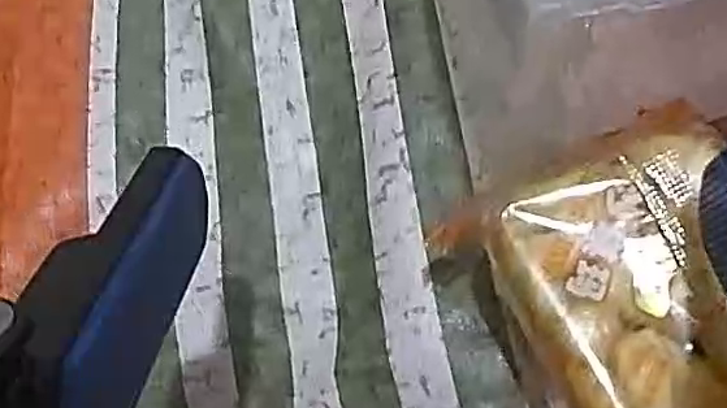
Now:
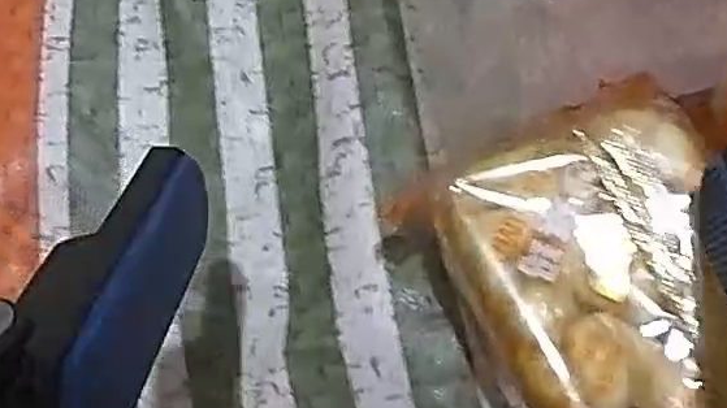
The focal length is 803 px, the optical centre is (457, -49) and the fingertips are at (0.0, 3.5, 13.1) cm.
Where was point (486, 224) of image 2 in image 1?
[536, 247]
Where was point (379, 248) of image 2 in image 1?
[426, 272]
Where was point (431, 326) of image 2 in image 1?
[478, 346]
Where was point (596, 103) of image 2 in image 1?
[635, 128]
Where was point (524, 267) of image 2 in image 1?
[572, 287]
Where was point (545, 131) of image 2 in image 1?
[589, 157]
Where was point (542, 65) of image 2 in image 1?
[585, 91]
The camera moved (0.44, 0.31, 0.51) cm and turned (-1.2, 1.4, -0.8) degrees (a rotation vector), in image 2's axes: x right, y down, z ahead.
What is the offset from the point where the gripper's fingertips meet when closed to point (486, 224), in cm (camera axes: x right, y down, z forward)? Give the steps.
Same point in image 1: (536, 247)
Lens distortion: noticeable, but triangulation still works here
Without the rotation = (536, 247) rotated by (1.2, -1.4, 0.8) degrees = (512, 228)
Disparity in x = 512 - 486 = 26 px
Pixels from centre = 512 - 457 = 55 px
Depth = (focal length * move right - pixels from centre * move ahead) / disparity = (803 * 0.44 - 55 * 0.51) / 26 = (353.32 - 28.05) / 26 = 325.27 / 26 = 12.5 cm
Right of the camera ~ 0.5 cm
Down from the camera ~ 4.4 cm
From the fingertips = (right, down, depth) - fingertips = (0.5, 4.4, 12.5) - (0.0, 3.5, 13.1) = (0.5, 0.9, -0.6) cm
Between the fingers? yes
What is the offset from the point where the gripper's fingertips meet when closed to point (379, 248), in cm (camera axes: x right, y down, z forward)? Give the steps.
Same point in image 1: (426, 272)
Lens distortion: too large to triangulate
Depth ~ 15.0 cm
Right of the camera ~ -1.5 cm
Down from the camera ~ 5.9 cm
From the fingertips = (right, down, depth) - fingertips = (-1.5, 5.9, 15.0) - (0.0, 3.5, 13.1) = (-1.5, 2.4, 1.9) cm
Between the fingers? no
